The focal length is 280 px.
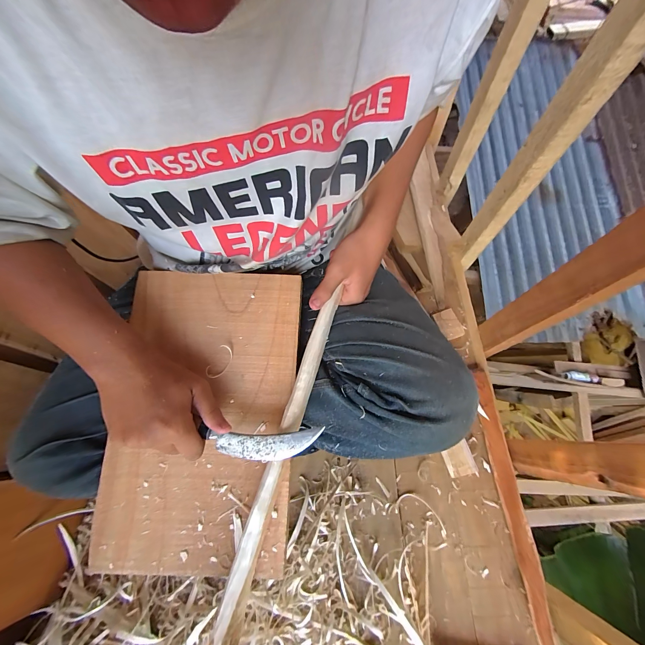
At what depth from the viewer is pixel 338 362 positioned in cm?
32.7

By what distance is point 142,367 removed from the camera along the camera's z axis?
273mm

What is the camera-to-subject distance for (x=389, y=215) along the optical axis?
0.339 m

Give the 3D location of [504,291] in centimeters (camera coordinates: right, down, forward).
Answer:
(88.5, -15.1, 137.1)

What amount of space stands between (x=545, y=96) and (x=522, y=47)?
69.40 inches

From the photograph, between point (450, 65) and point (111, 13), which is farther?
point (450, 65)

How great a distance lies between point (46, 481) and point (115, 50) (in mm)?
406

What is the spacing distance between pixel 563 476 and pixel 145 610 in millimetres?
599

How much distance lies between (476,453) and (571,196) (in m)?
1.799

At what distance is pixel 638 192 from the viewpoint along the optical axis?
151.5 cm

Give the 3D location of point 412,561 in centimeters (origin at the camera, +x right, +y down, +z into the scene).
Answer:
(13.4, 35.6, 42.0)

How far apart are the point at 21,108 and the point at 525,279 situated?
1723 millimetres

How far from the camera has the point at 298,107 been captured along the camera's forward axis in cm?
20.3

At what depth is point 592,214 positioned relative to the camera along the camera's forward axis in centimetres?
150.5

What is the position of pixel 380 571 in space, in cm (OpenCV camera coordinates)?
(8.5, 36.8, 41.7)

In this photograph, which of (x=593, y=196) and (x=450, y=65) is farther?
(x=593, y=196)

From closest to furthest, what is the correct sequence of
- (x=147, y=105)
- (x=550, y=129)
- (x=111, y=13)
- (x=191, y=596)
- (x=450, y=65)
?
(x=111, y=13) → (x=147, y=105) → (x=450, y=65) → (x=550, y=129) → (x=191, y=596)

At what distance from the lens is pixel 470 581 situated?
40.9cm

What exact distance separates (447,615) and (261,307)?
1.638ft

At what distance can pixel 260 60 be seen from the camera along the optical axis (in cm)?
17.1

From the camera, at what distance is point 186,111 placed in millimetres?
187

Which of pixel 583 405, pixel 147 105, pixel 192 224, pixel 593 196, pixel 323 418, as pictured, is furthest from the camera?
pixel 593 196

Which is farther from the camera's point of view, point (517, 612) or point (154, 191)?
point (517, 612)
